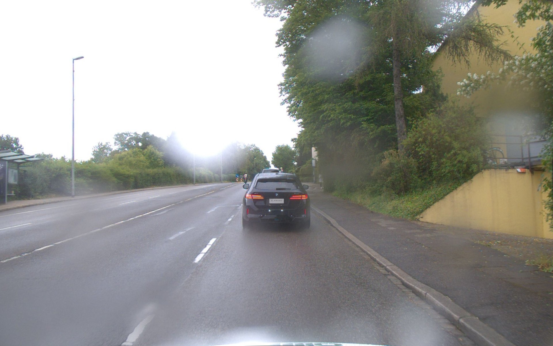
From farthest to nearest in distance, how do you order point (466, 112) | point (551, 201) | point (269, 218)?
point (466, 112) > point (269, 218) > point (551, 201)

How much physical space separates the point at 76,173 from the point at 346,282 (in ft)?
122

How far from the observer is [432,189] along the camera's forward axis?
15574 mm

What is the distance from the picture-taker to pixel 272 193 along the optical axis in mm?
11791

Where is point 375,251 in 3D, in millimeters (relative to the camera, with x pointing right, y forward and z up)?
(1849, 9119, -1514)

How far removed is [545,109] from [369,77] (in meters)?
11.6

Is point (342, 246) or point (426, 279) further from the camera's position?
point (342, 246)

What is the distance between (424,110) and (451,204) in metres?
5.39

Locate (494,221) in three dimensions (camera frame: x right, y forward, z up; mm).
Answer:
(7080, 15389, -1631)

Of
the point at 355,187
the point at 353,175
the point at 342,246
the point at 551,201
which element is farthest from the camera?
the point at 355,187

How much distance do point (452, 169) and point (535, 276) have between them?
28.6ft

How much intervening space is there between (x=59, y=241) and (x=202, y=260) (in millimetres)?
4394

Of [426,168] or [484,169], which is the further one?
[426,168]

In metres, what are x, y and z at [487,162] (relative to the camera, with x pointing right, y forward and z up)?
(6.91, 15.54, 0.24)

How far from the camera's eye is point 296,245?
395 inches

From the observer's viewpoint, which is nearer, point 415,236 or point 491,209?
point 415,236

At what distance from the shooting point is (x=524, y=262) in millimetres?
7232

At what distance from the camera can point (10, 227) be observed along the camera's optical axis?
1442cm

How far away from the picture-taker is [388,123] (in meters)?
19.6

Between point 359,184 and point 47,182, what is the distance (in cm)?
2575

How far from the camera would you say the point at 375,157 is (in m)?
19.6

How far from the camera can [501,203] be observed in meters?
15.5

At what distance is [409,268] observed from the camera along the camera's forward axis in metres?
7.28
